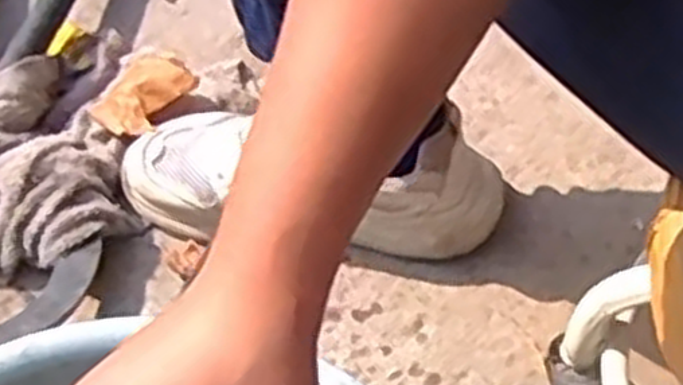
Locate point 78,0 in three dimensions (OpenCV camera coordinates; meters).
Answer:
(-0.223, -0.162, 0.864)

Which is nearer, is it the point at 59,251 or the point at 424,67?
the point at 424,67

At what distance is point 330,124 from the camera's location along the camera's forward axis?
1.072 feet

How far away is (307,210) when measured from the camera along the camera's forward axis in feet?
1.069

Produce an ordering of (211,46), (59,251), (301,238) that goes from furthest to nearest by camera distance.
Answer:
(211,46) > (59,251) > (301,238)

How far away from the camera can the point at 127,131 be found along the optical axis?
0.741 meters

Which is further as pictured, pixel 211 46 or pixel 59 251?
pixel 211 46

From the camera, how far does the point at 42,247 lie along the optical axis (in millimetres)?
684

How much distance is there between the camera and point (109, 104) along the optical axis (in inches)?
29.97

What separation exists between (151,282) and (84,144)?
0.374ft

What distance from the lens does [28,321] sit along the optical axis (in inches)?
25.55

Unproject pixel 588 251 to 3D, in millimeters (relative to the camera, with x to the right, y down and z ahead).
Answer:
(177, 43, 734)

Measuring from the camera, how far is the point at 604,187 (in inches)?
30.04

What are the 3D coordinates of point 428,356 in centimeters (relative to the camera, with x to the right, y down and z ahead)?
(5.8, 11.0, 67.9)

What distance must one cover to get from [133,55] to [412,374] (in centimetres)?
35.5

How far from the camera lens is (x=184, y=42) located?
84.2cm

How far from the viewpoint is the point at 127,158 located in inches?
28.75

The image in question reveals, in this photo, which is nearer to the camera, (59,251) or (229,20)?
(59,251)

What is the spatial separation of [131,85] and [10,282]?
0.569 ft

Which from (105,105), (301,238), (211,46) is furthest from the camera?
(211,46)

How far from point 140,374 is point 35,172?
41.6cm

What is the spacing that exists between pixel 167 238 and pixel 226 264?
403 mm

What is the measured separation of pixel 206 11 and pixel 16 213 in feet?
0.874
